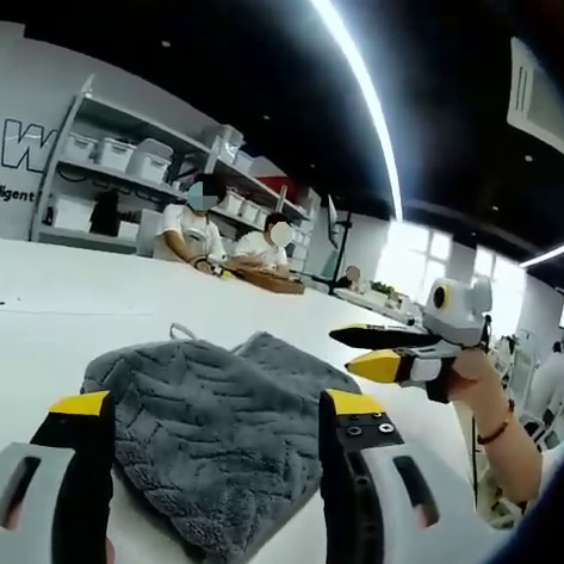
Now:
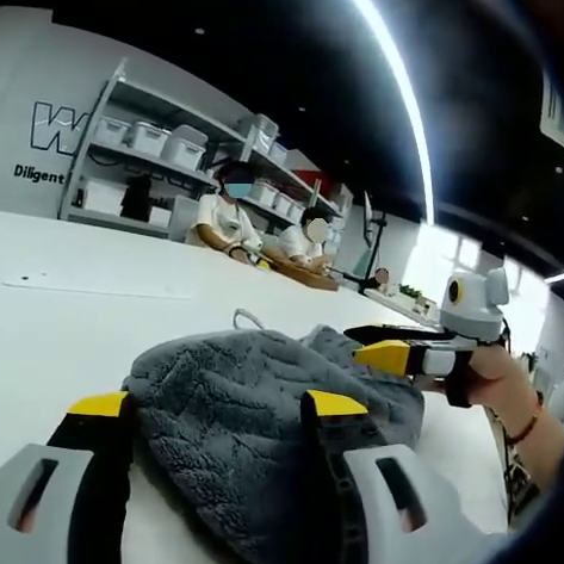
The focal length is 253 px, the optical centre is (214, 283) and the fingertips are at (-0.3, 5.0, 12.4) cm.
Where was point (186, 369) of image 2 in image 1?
[121, 371]
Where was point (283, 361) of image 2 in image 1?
[205, 365]
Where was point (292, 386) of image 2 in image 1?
[212, 385]
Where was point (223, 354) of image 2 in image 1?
[151, 360]
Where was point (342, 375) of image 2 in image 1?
[261, 374]
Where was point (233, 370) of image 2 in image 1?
[159, 372]
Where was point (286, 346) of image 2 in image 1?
[209, 352]
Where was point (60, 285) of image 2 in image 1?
[34, 308]
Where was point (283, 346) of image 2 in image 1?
[206, 352]
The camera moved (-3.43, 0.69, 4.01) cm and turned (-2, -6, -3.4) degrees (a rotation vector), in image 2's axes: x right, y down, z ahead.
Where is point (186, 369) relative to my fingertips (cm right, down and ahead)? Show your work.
In image 1: (121, 371)
Lens distortion: too large to triangulate
Depth by eye ≈ 11.9 cm
Right of the camera ≈ -1.4 cm
Down from the camera ≈ 4.2 cm
From the fingertips = (right, down, depth) - fingertips = (-1.4, 4.2, 11.9) - (-0.3, 5.0, 12.4) = (-1.1, -0.8, -0.5) cm
Between the fingers? yes
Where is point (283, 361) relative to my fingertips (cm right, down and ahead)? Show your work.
In image 1: (205, 365)
Lens distortion: too large to triangulate
Depth by eye ≈ 15.7 cm
Right of the camera ≈ 4.6 cm
Down from the camera ≈ 5.2 cm
From the fingertips = (right, down, depth) - fingertips = (4.6, 5.2, 15.7) - (-0.3, 5.0, 12.4) = (4.9, 0.2, 3.3) cm
Between the fingers? no
